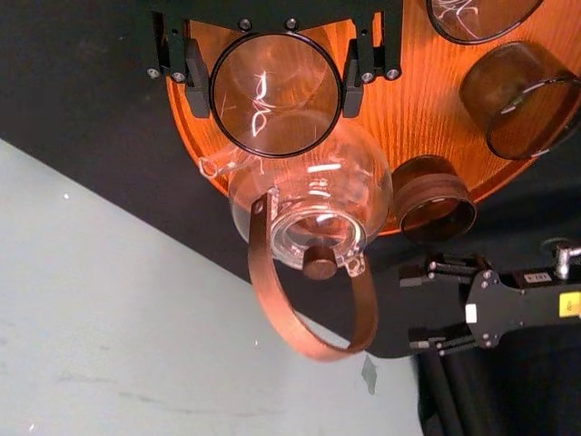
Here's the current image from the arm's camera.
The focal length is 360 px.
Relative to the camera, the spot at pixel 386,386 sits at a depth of 77.4 cm.
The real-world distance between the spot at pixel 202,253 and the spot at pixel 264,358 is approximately 16.7 cm.
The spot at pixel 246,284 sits 52.1 cm from the camera.
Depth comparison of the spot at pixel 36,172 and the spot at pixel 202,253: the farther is the spot at pixel 202,253.
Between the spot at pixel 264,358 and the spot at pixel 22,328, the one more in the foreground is the spot at pixel 22,328.
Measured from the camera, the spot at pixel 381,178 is 29.3 cm away.
